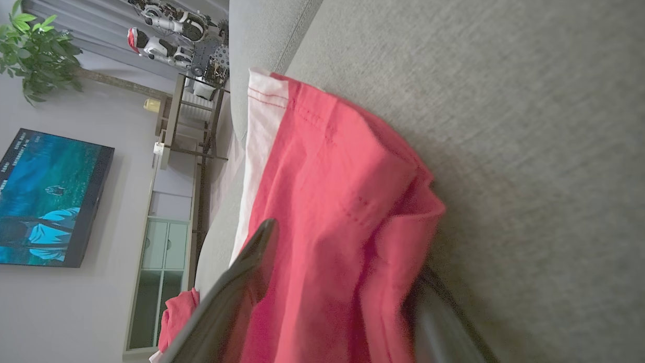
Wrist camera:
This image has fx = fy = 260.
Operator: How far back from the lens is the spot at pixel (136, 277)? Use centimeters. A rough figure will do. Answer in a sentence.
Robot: The spot at pixel (136, 277) has a depth from the camera of 178 centimeters.
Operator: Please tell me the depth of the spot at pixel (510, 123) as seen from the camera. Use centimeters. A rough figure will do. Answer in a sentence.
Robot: Measured from the camera, the spot at pixel (510, 123) is 7 centimeters away.
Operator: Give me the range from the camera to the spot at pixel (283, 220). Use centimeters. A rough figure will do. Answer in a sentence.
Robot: The distance between the lens and the spot at pixel (283, 220) is 15 centimeters.
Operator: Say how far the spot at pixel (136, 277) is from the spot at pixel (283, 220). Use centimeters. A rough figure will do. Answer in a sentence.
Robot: The real-world distance between the spot at pixel (136, 277) and the spot at pixel (283, 220) is approximately 220 centimeters.
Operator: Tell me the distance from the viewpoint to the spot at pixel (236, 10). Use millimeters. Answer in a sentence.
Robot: From where the picture was taken, the spot at pixel (236, 10) is about 676 millimeters away.
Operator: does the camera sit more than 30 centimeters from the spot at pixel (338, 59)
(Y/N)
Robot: N
